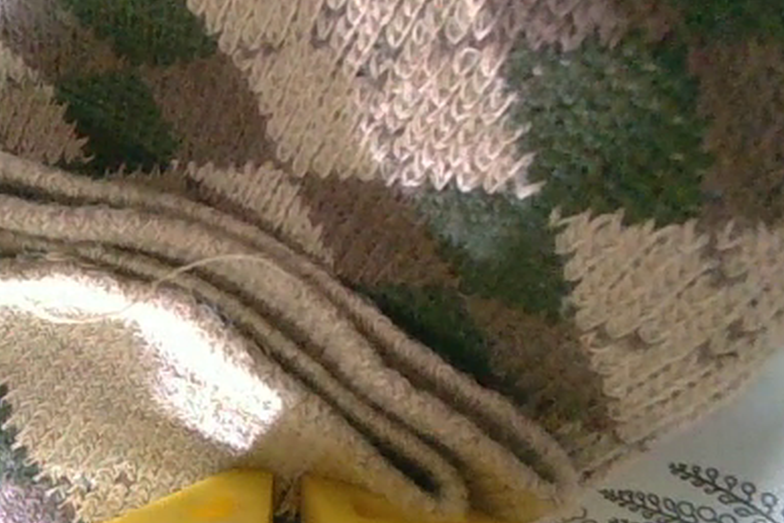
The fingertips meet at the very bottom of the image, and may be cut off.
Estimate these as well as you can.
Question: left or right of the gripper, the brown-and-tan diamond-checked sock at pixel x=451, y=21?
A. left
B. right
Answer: B.

